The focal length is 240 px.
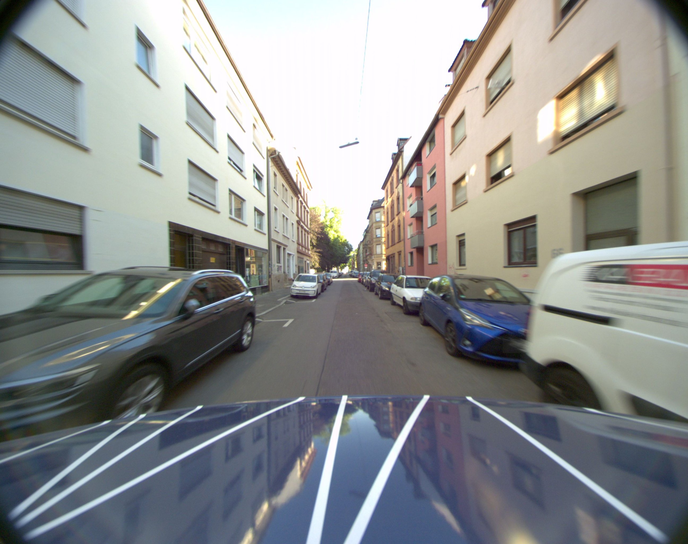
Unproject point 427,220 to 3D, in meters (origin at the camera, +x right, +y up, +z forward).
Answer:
(6.21, 4.09, 18.27)

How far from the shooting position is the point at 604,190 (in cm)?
589

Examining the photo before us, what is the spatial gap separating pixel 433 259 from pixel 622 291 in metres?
16.9

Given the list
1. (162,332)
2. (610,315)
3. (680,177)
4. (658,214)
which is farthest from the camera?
(658,214)

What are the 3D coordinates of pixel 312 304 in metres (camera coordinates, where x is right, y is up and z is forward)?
(-1.79, -1.58, 13.09)

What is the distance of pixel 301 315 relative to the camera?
9.66 meters

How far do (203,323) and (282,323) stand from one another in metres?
4.96

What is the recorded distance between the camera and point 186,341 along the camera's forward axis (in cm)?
305

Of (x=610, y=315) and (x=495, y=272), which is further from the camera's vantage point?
(x=495, y=272)

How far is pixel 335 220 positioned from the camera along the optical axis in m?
68.2

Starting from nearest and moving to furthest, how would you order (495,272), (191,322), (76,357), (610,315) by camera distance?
(610,315)
(76,357)
(191,322)
(495,272)

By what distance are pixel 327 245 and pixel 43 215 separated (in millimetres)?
51322

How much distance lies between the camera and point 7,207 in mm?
4169

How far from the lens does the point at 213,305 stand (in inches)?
156

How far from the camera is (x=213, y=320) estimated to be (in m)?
3.74

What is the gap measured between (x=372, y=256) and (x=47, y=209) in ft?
174

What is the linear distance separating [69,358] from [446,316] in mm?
5059

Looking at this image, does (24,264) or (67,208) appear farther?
(67,208)

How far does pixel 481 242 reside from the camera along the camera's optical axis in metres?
11.0

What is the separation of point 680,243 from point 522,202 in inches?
173

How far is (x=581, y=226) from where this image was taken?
6.51 m

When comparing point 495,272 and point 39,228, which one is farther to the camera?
point 495,272

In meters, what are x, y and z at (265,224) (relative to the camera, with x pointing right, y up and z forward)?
(-5.69, 3.58, 17.26)
